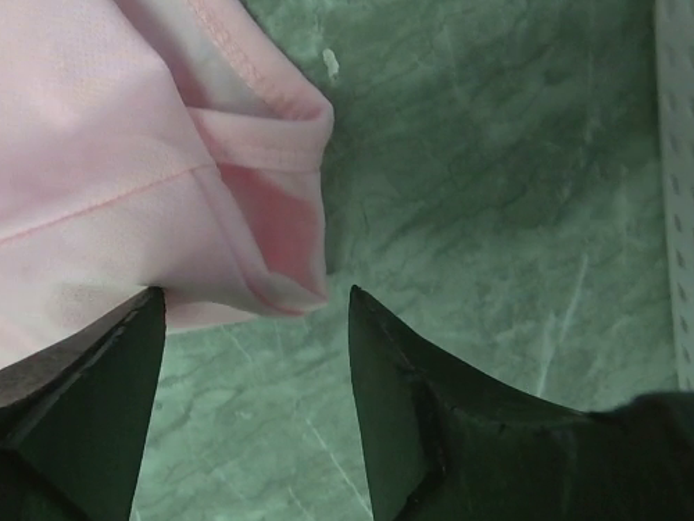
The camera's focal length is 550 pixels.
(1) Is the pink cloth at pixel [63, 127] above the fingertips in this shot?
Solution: yes
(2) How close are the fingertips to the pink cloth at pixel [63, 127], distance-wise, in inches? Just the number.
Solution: 2.8
